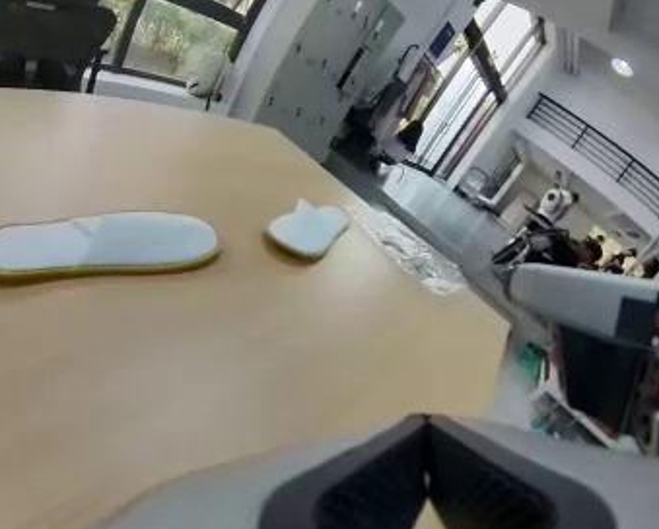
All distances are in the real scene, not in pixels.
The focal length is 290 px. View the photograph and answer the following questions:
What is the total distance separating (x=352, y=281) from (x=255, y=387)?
0.256 meters

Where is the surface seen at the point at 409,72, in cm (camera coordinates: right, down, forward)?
(78.0, -215.9, 287.3)

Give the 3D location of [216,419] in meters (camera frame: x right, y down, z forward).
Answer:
(-0.096, 0.123, 0.227)

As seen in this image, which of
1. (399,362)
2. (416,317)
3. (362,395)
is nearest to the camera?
(362,395)

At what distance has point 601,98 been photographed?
4.666 meters

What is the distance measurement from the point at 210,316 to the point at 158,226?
0.449 ft

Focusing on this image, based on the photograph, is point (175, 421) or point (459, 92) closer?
point (175, 421)

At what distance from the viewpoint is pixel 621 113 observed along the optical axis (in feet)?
14.432

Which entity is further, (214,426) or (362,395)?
(362,395)

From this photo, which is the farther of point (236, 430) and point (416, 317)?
point (416, 317)

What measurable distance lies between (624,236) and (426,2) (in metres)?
7.186

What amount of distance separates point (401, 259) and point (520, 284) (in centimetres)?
51.4

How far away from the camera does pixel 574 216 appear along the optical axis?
19.087ft

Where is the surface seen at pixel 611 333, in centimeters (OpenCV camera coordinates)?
(11.4, 2.9, 8.3)

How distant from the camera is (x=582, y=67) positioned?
480.2 centimetres

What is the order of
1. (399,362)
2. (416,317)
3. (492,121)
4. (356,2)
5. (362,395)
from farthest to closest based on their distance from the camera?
(492,121), (356,2), (416,317), (399,362), (362,395)

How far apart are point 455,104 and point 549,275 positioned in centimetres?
597.7

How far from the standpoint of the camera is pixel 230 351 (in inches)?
11.22

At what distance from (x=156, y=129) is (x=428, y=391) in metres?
0.719

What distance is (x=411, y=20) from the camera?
8.616ft

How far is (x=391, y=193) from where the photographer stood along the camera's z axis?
3.237 meters

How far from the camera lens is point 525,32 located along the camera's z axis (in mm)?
4172

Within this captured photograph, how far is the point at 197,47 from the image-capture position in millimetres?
2187
